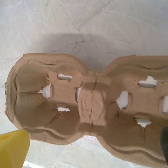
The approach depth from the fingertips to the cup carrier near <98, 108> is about 50 millimetres.
